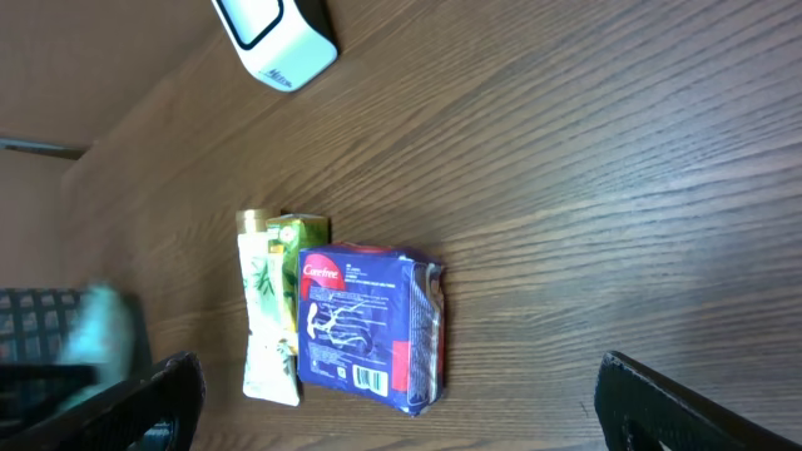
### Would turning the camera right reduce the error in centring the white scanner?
No.

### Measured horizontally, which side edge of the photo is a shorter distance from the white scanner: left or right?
Left.

